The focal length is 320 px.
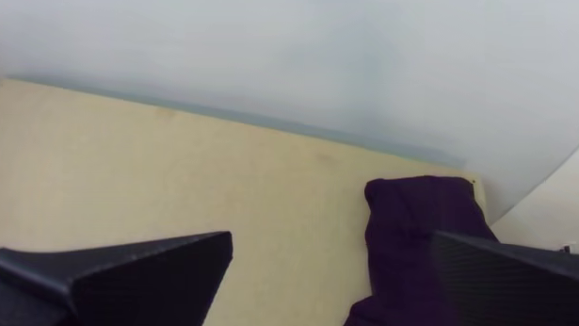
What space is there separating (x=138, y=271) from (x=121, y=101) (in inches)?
24.45

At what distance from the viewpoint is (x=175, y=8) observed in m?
0.463

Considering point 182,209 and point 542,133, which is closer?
point 182,209

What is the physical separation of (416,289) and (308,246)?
164 mm

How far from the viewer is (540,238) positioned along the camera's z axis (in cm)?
91.8

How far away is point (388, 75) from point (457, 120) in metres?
0.175

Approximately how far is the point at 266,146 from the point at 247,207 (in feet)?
0.387

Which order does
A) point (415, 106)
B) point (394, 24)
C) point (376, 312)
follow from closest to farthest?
point (376, 312) → point (394, 24) → point (415, 106)

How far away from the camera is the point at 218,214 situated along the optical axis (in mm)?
471

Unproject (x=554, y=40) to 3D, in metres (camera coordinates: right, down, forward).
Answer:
(0.420, -0.203, 0.365)

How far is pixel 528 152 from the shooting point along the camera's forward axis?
58.6cm

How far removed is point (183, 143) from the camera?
1.762 ft

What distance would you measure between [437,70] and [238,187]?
374 millimetres

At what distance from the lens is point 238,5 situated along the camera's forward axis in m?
0.449

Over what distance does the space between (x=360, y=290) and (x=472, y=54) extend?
1.330ft

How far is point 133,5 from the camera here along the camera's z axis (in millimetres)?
463

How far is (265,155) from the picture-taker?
53.7cm

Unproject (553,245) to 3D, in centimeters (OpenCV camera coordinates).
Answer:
(105.1, 34.7, 95.8)

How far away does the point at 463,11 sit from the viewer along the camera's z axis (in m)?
0.383

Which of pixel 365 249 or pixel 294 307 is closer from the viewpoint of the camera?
pixel 294 307

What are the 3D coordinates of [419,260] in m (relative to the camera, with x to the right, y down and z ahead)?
(0.175, 0.136, 0.405)

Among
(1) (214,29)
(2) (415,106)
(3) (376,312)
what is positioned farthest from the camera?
(2) (415,106)

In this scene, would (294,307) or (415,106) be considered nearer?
(294,307)
